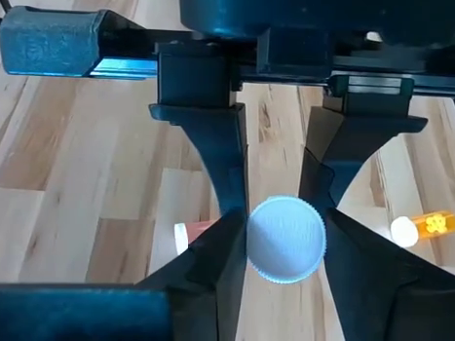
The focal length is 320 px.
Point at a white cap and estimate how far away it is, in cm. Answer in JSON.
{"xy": [284, 239], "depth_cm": 9.7}
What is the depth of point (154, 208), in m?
0.266
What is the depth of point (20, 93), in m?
0.282
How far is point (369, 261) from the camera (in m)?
0.070
